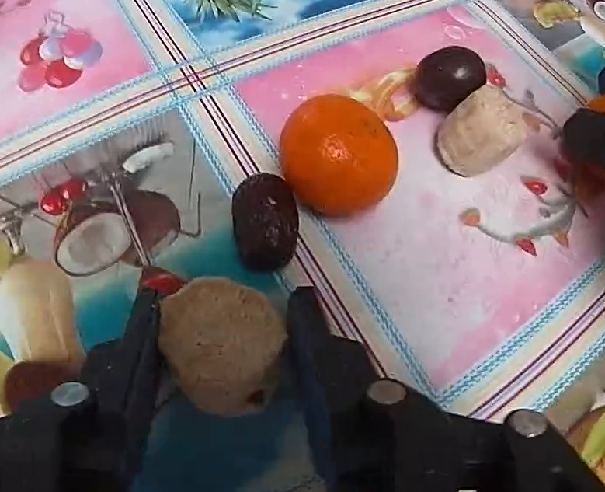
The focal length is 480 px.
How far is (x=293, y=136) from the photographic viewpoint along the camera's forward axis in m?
0.13

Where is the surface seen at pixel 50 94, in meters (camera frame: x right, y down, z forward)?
(-0.100, -0.059, 0.165)

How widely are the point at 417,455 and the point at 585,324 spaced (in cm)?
9.9

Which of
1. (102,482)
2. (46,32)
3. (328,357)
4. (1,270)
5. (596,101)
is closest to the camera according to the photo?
(102,482)

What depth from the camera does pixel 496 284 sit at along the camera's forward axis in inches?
5.48

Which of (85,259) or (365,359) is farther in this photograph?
(85,259)

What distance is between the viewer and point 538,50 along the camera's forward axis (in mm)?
191

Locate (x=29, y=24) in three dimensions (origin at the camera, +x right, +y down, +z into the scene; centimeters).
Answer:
(-13.2, -10.6, 18.7)

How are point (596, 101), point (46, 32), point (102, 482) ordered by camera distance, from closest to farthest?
point (102, 482), point (596, 101), point (46, 32)

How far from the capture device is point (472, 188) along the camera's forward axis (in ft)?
0.51

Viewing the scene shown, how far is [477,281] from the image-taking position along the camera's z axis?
0.457 feet

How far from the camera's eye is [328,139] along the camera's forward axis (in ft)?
0.41

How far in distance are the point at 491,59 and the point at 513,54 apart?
14mm

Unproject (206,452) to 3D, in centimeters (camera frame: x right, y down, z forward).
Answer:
(-2.3, 5.4, 11.4)

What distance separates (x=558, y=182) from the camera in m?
0.16

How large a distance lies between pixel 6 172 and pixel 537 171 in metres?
0.19

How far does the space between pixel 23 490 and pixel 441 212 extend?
5.32 inches

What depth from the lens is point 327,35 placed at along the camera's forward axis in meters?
0.18

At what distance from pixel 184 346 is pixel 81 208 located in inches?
2.71

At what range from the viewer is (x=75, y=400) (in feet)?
0.23

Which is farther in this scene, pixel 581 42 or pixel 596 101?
pixel 581 42
